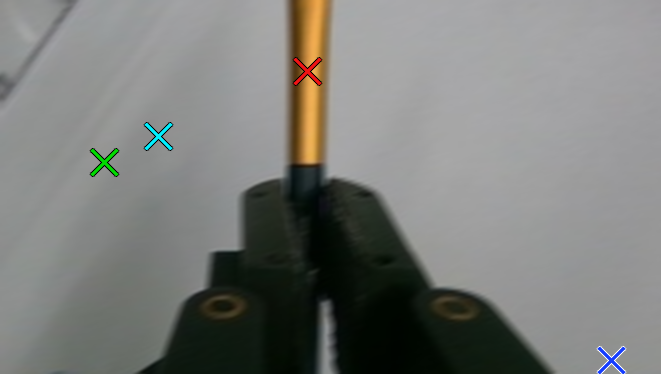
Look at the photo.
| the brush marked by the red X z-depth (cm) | 8.9 |
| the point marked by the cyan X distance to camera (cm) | 18.8 |
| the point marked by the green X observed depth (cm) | 18.3 |
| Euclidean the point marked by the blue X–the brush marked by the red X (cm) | 17.1 |
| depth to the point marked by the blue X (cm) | 19.9 |
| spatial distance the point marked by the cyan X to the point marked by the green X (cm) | 2.2 |
